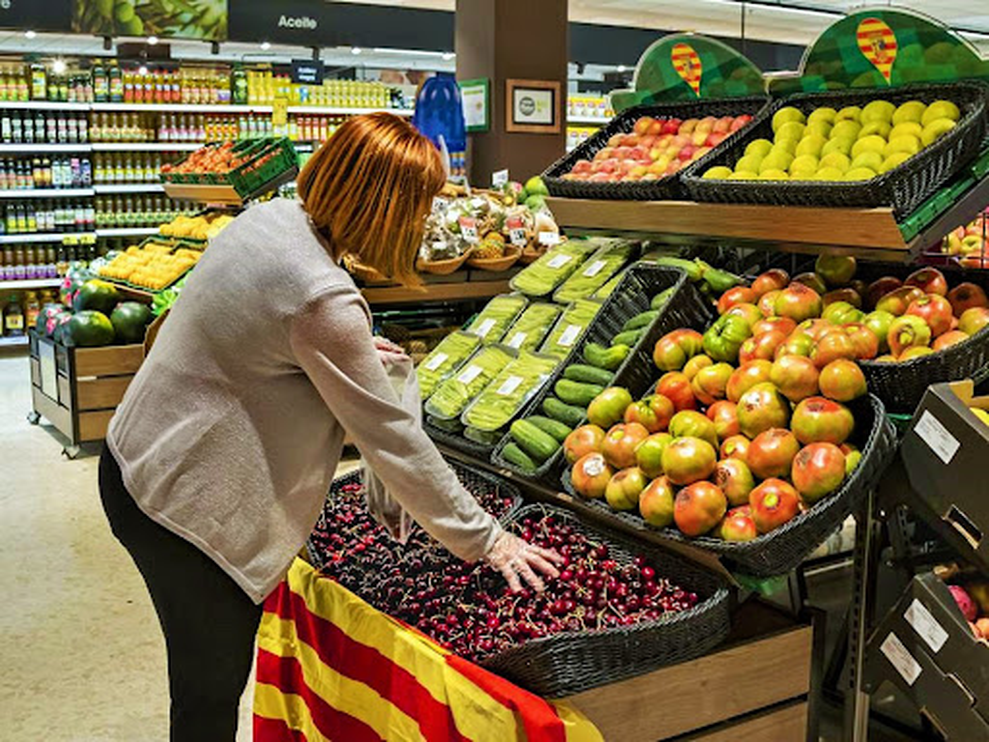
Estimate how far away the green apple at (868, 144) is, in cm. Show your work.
Edge pixels: (851, 147), (887, 142)
Real span ≈ 8.3 cm
Apparent span = sqrt((887 - 851)^2 + (147 - 142)^2) = 36 px
Focal length ≈ 1110 px
Depth = focal length * real span / apparent span = 1110 * 8.3 / 36 = 255.9 cm
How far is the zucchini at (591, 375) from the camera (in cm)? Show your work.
Edge pixels: (564, 369), (611, 380)
Real span ≈ 12.6 cm
Apparent span = sqrt((611 - 564)^2 + (380 - 369)^2) = 48 px
Depth = focal length * real span / apparent span = 1110 * 12.6 / 48 = 291.4 cm
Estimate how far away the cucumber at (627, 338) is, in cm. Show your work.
Edge pixels: (612, 345), (646, 328)
Real span ≈ 10.2 cm
Apparent span = sqrt((646 - 612)^2 + (345 - 328)^2) = 38 px
Depth = focal length * real span / apparent span = 1110 * 10.2 / 38 = 297.9 cm
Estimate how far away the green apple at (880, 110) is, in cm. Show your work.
Edge pixels: (861, 113), (895, 110)
Real span ≈ 8.3 cm
Apparent span = sqrt((895 - 861)^2 + (113 - 110)^2) = 34 px
Depth = focal length * real span / apparent span = 1110 * 8.3 / 34 = 271.0 cm
